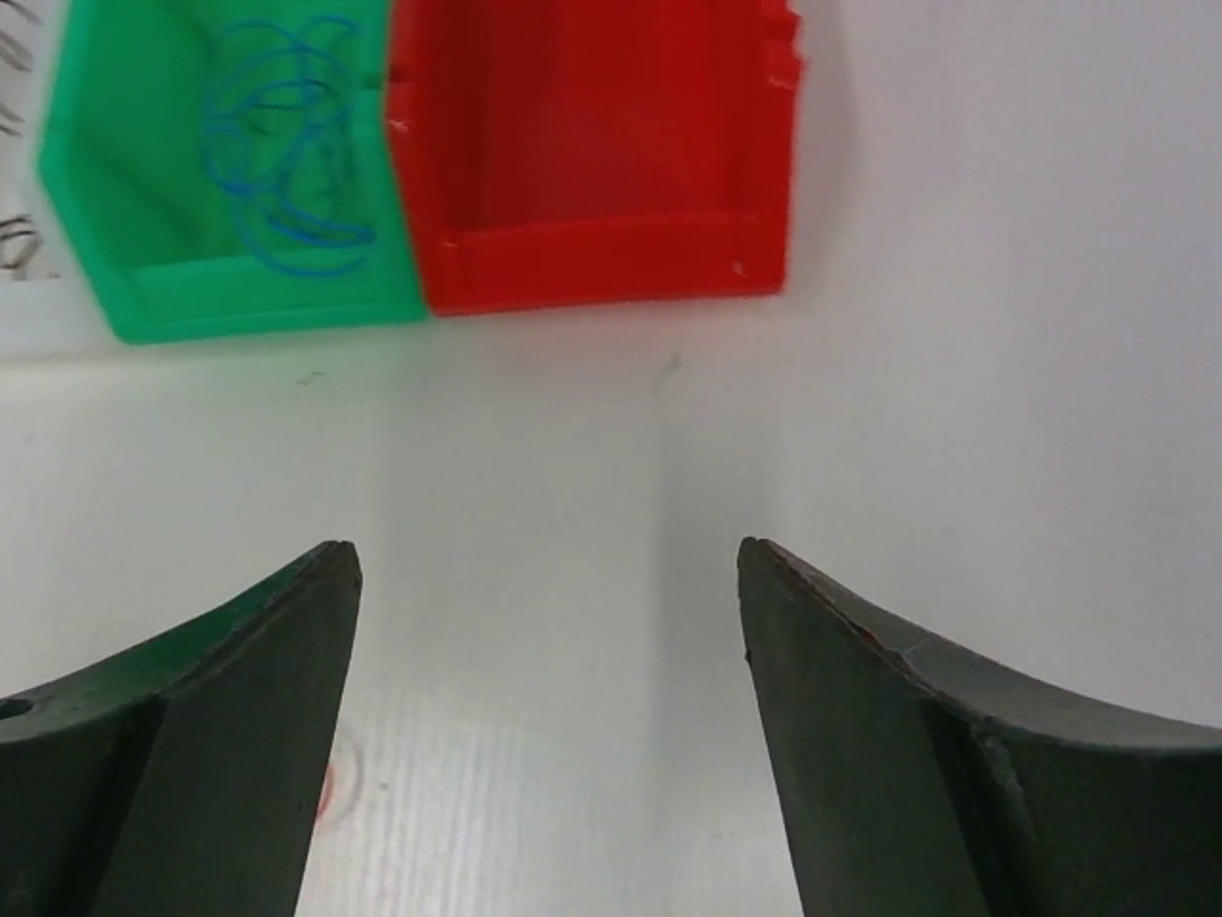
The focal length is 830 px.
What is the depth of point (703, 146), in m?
0.312
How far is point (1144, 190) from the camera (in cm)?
28.0
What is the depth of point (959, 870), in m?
0.069
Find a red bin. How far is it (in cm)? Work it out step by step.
Location: (606, 268)
Edge pixels: (394, 157), (793, 157)
Size in the image = 793 - 394 = 399 px
Physical size ≈ 12.0 cm
Distance = focal length * physical size / size in the image = 830 * 12.0 / 399 = 25.0 cm
